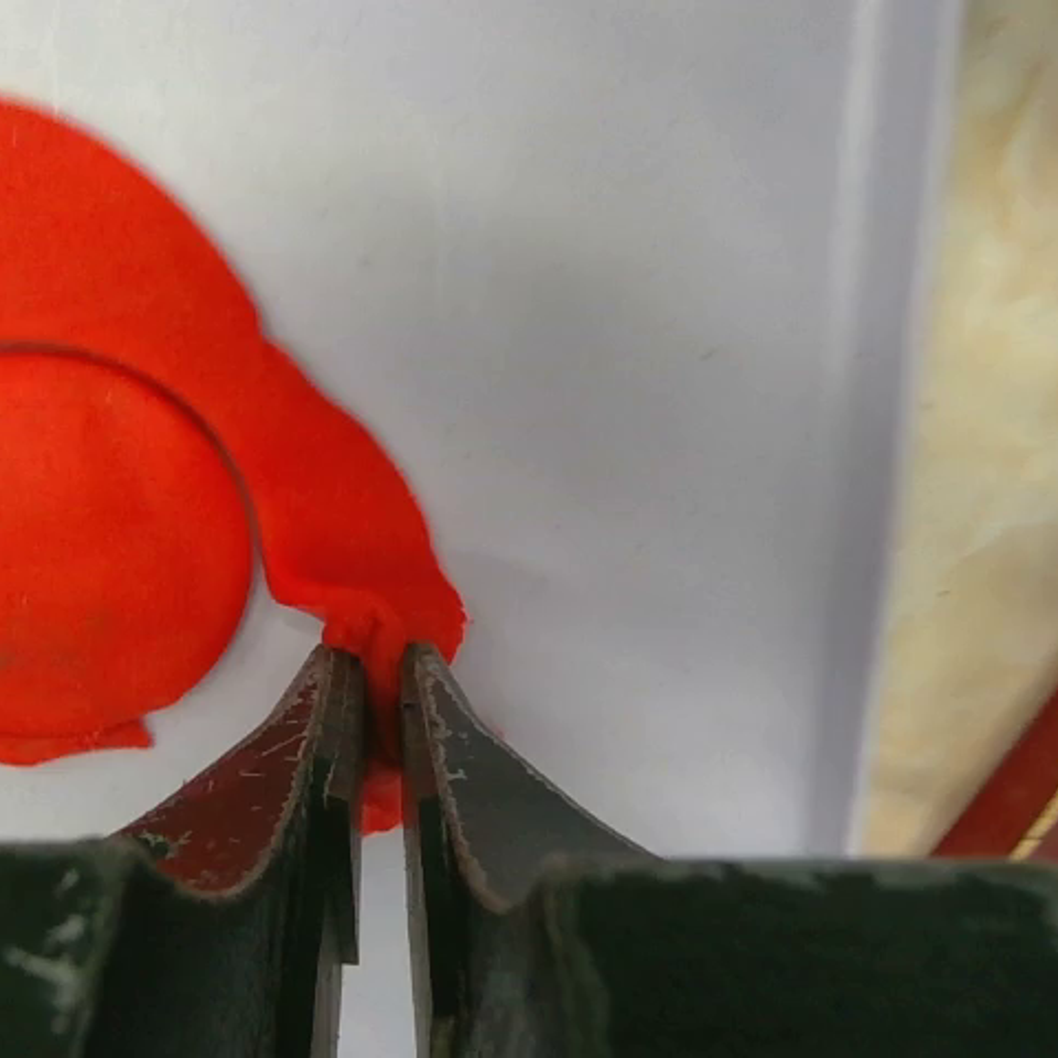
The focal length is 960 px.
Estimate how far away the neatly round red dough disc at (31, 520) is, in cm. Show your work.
Real size ≈ 6.6 cm
Edges: (6, 355), (67, 753)
Size in pixels = √((67 - 6)² + (753 - 355)²) = 403 px
Depth = focal length × real size / size in pixels = 960 × 6.6 / 403 = 15.7 cm
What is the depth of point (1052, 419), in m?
0.173
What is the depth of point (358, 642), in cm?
15.5
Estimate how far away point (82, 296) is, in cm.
13.8
